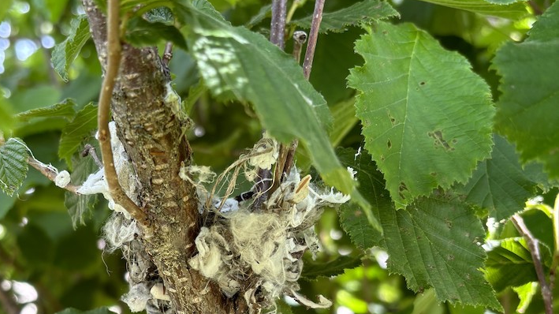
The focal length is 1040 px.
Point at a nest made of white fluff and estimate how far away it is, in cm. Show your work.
Location: (227, 234)
Opposite edges: (108, 246), (348, 196)
Size in the image = sqrt((348 - 108)**2 + (246 - 196)**2) = 245 px
Actual size ~ 9.2 cm
Distance from the camera = focal length * actual size / size in the image = 1040 * 9.2 / 245 = 39.1 cm
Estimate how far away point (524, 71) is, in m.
0.381
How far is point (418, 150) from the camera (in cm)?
40.4
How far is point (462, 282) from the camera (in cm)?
42.6
